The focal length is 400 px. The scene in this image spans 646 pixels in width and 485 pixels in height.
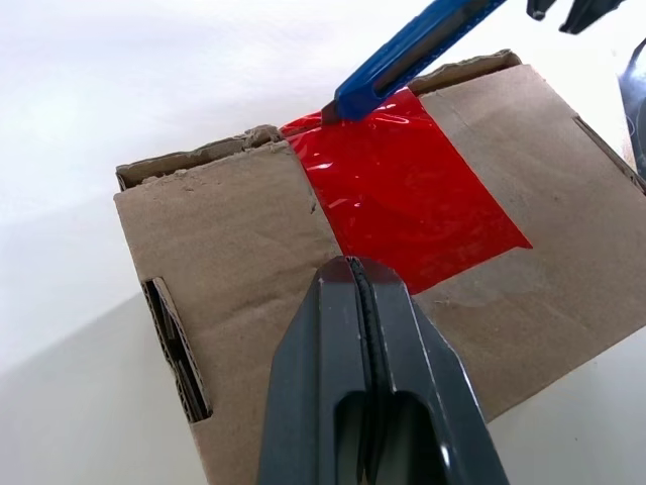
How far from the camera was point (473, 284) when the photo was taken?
0.367ft

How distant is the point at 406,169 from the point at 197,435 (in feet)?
0.315

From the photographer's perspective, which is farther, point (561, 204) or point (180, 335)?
point (561, 204)

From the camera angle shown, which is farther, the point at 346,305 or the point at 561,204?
the point at 561,204

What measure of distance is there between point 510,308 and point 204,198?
0.092 metres

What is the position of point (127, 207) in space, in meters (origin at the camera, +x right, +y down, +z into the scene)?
(-0.056, -0.010, 0.112)

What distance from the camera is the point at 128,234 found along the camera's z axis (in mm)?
104

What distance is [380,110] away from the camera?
0.135m

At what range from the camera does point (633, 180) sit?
0.442 ft

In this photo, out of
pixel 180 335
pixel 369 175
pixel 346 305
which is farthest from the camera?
pixel 369 175

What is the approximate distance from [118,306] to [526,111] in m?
0.168

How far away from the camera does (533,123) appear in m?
0.142

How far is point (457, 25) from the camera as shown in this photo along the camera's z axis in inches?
4.38

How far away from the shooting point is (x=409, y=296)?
75 millimetres

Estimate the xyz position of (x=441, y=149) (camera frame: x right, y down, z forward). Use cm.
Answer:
(4.0, -3.2, 13.4)

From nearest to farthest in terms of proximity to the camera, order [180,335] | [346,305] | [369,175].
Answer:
1. [346,305]
2. [180,335]
3. [369,175]

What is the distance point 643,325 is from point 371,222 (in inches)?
3.22

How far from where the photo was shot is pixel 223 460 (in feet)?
0.269

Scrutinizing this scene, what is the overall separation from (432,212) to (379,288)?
2.23 inches

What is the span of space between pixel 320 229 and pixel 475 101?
0.080 meters

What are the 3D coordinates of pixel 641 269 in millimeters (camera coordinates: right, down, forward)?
(96, 8, 118)

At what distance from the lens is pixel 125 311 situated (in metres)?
0.146

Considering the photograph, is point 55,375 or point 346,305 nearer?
point 346,305
